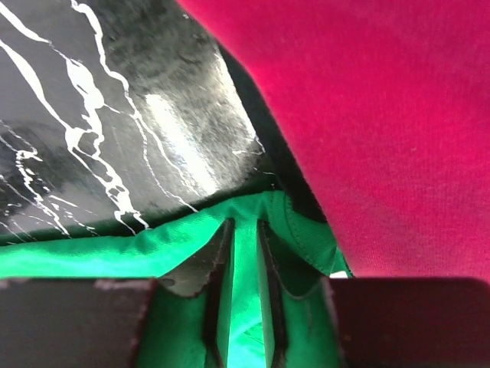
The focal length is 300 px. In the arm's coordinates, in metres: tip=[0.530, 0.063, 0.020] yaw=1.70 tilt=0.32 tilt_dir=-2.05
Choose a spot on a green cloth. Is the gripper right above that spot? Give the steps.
Green cloth: pixel (147, 254)
Spot straight below the gripper: (244, 226)
Gap right in the image ≈ -0.060 m
Gap up in the image ≈ -0.035 m
Image right, in the arm's axes = (cos(yaw), sin(yaw)) = (cos(1.70), sin(1.70)) = (-0.129, 0.992)
Image up, in the arm's axes = (-sin(yaw), cos(yaw)) = (-0.992, -0.129)
Move = gap right · image right + gap up · image up = -0.060 · (-0.129, 0.992) + (-0.035) · (-0.992, -0.129) = (0.042, -0.055) m
Goal = tip + move = (0.530, 0.063) + (0.042, -0.055) = (0.572, 0.008) m
Length of the move = √(0.042² + (-0.055)²) = 0.069 m
Lined up (within 0.02 m)? 0.069 ≥ 0.02, so no
